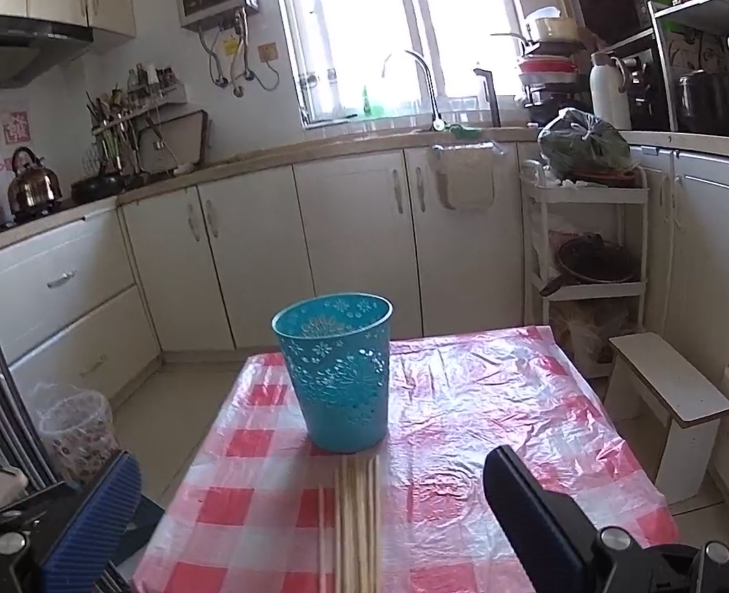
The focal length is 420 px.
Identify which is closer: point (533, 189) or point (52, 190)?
point (533, 189)

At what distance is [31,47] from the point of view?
3.239ft

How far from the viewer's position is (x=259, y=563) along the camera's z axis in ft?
1.031

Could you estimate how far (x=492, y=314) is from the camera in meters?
1.447

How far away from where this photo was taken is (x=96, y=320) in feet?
4.216

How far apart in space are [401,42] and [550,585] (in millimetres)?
1986

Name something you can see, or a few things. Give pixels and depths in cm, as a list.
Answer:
- teal basket [337,381]: 41.5 cm

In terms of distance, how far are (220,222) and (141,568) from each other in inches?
50.36

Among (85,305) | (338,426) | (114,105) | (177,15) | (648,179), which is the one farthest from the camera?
(114,105)

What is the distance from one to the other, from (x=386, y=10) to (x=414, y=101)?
1.510 ft

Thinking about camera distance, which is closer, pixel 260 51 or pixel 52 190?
pixel 52 190

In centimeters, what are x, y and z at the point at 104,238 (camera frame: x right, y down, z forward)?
(-97.3, -24.2, 136.6)

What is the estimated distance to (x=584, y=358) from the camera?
3.717 feet

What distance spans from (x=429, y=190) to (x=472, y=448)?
1.020m

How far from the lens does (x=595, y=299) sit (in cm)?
112.9

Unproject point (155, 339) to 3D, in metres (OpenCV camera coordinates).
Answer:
(-0.876, 0.170, 1.613)

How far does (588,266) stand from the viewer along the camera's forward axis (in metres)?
1.092

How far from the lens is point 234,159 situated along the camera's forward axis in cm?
145.4
